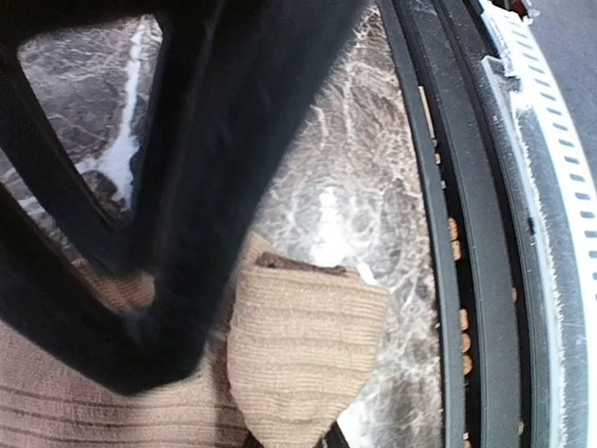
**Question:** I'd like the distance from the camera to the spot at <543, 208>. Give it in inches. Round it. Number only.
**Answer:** 6

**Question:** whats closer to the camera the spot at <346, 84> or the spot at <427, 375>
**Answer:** spot at <427, 375>

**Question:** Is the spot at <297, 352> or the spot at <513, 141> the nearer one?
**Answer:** spot at <297, 352>

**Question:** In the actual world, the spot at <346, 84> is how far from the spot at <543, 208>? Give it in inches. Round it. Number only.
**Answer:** 4

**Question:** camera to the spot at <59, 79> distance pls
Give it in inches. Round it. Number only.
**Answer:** 5

